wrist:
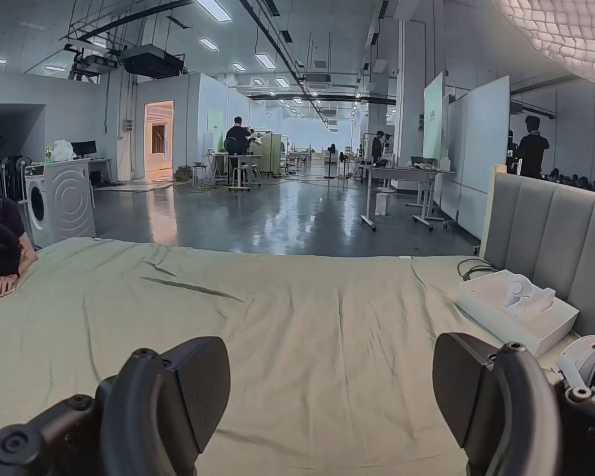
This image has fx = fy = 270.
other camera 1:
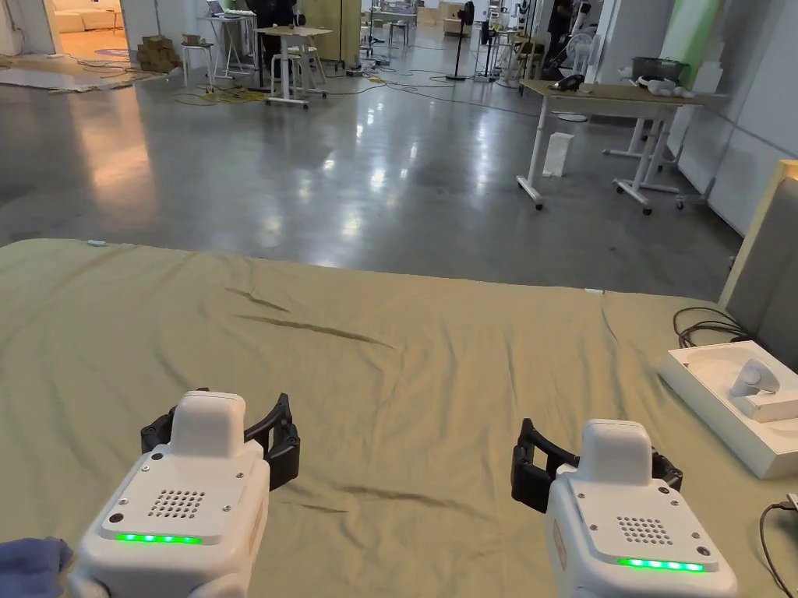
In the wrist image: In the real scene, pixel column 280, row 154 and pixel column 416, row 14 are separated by 480 centimeters, point to point.
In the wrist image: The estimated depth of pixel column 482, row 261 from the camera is 90 centimeters.
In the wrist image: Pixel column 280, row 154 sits 662 centimeters from the camera.
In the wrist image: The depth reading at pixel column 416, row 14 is 428 centimeters.
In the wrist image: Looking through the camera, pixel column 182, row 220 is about 351 centimeters away.
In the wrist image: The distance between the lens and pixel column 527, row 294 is 47 centimeters.
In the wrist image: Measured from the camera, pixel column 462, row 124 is 295 centimeters away.
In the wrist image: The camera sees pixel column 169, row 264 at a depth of 90 centimeters.
